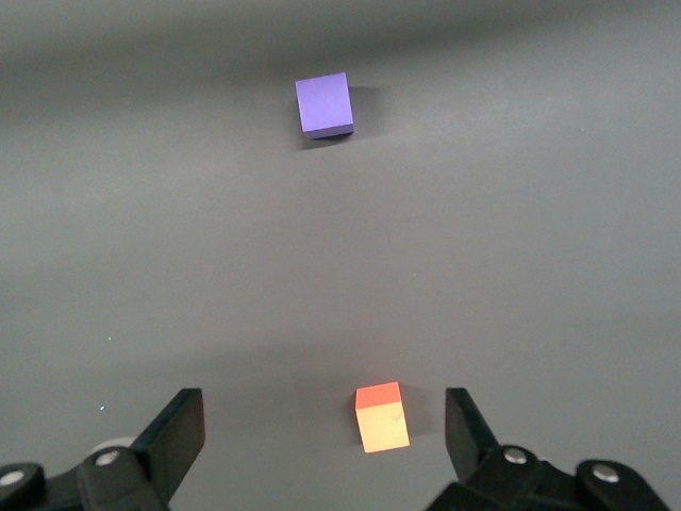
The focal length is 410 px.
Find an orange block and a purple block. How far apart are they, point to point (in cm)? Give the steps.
Orange block: pixel (379, 410), depth ≈ 53.9 cm
Purple block: pixel (325, 106), depth ≈ 49.7 cm
Difference across the image ≈ 38.9 cm
Depth difference = 53.9 - 49.7 = 4.2 cm
Distance = √(difference across the image² + depth difference²) = √(38.9² + 4.2²) = 39.1 cm
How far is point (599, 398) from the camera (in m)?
0.58
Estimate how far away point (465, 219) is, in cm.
55.6
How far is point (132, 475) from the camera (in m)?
0.10
